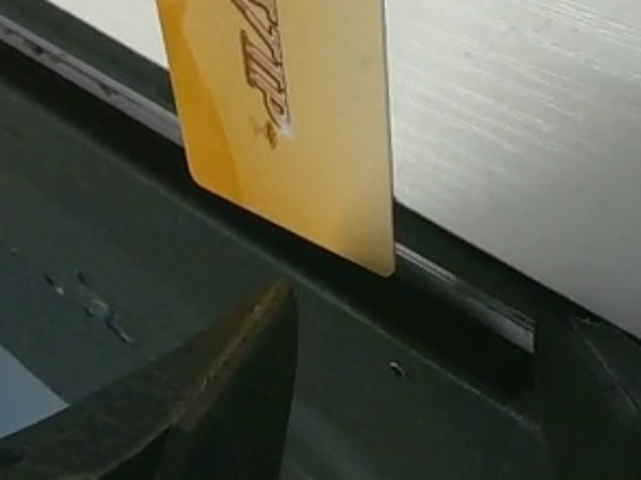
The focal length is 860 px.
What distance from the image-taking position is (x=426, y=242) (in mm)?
142

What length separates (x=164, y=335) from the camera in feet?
0.757

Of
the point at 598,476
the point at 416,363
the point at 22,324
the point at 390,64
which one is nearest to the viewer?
the point at 598,476

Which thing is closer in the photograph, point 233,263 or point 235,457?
point 235,457

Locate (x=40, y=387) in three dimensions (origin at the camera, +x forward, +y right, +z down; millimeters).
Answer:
(338, -103, 55)

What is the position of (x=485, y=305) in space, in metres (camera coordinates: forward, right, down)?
(0.141, 0.027, 0.011)

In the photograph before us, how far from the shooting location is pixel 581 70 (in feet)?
0.332

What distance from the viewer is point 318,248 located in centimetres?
17.0

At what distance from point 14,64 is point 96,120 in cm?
3.5

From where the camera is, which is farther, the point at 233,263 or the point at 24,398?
the point at 24,398

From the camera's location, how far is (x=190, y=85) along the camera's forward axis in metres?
0.165

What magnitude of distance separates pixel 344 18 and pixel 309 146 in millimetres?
28

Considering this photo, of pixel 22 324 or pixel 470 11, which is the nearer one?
pixel 470 11

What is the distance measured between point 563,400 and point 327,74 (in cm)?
6.1

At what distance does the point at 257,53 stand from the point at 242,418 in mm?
65

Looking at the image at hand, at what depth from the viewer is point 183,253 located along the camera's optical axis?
0.661ft

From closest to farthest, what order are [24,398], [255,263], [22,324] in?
1. [255,263]
2. [22,324]
3. [24,398]

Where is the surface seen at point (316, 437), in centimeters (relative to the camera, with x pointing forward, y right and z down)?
(20.1, 0.0, 4.5)

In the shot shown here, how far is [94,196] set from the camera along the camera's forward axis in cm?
22.0

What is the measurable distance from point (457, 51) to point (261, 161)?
0.056 m

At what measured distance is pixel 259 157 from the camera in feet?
0.528

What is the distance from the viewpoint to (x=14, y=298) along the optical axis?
30.2cm
